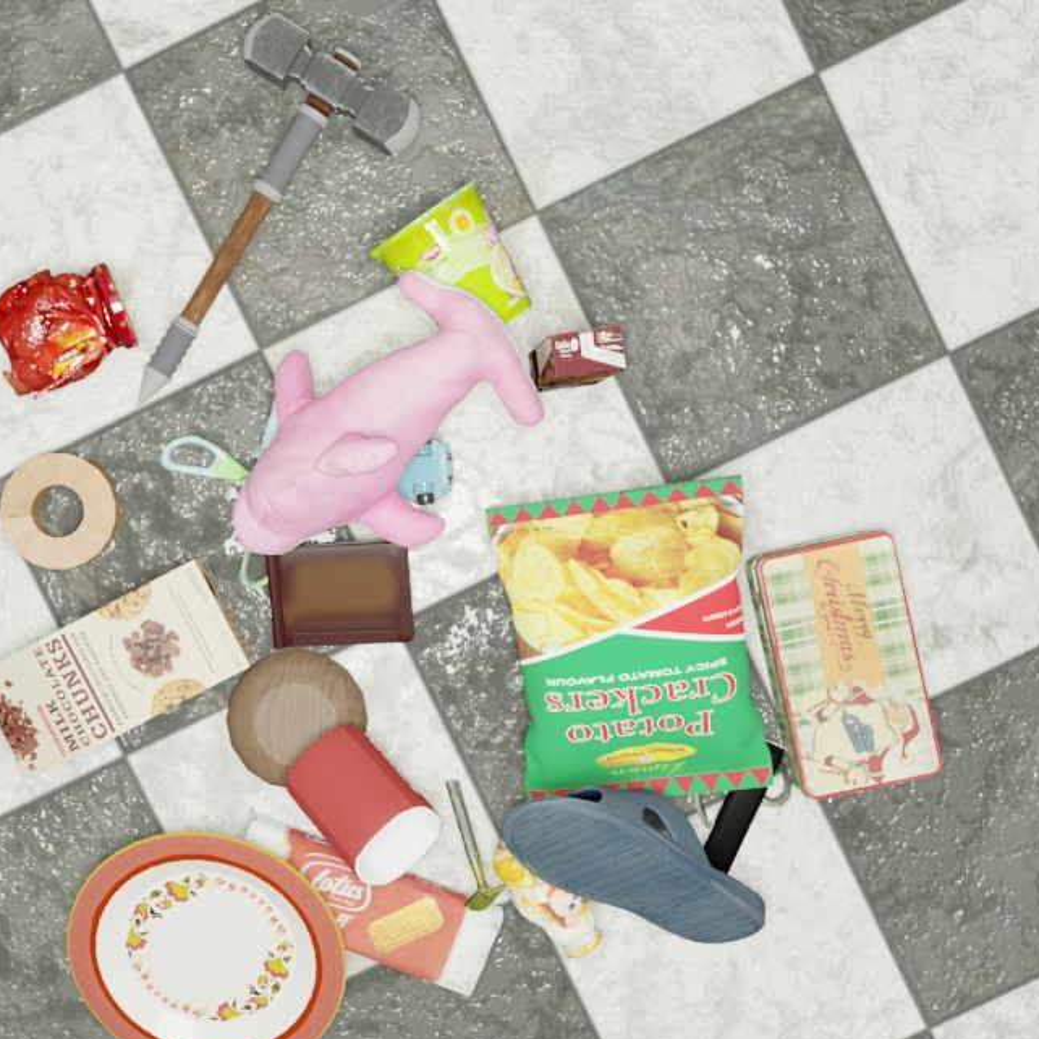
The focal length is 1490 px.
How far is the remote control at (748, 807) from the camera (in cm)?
120.8
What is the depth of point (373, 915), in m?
1.20
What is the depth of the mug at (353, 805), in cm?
118.2
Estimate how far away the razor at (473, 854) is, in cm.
120.3
